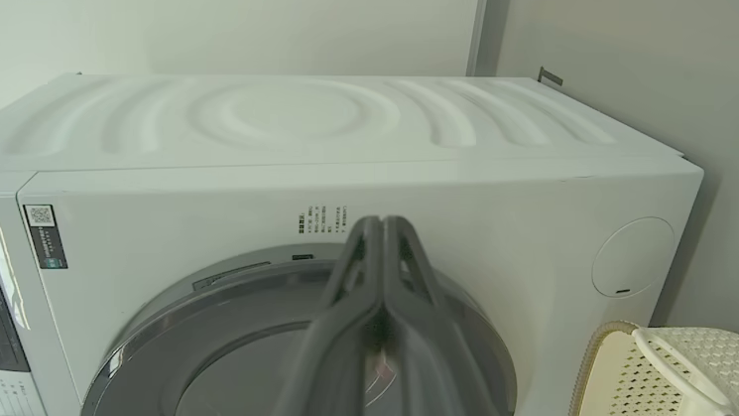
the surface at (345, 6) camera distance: 85 cm
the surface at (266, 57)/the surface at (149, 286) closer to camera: the surface at (149, 286)
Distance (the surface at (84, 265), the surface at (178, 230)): 9 cm
